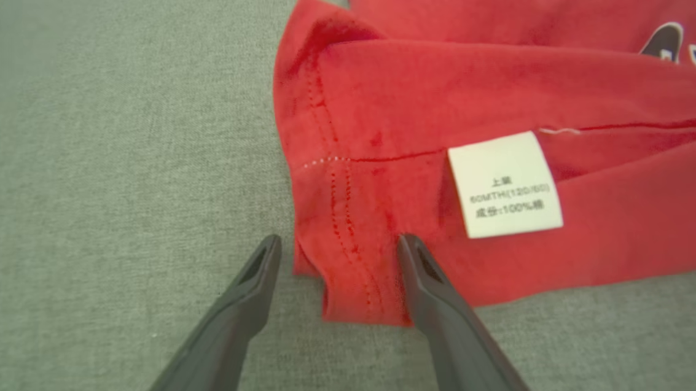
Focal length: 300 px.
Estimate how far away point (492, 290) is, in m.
0.091
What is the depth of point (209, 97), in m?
0.130
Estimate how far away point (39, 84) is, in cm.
14.8
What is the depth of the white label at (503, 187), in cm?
8.0
